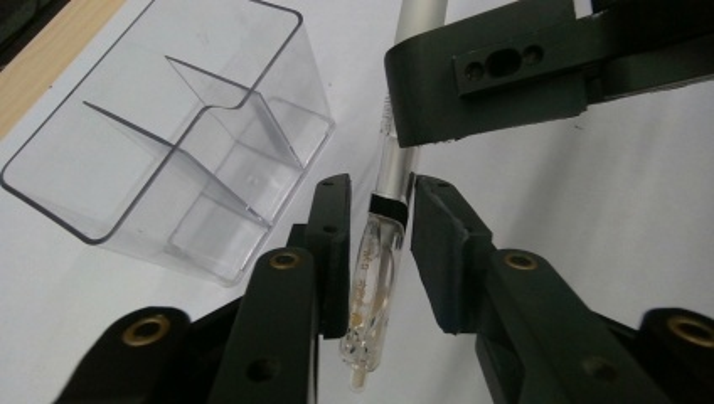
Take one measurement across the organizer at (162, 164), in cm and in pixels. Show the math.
Actual span: about 11.5 cm
Opposite edges: (97, 65), (292, 194)
Span in pixels = sqrt((292 - 97)^2 + (194 - 65)^2) = 234 px
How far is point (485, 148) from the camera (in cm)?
22.7
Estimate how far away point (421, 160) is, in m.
0.229
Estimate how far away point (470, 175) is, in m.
0.222
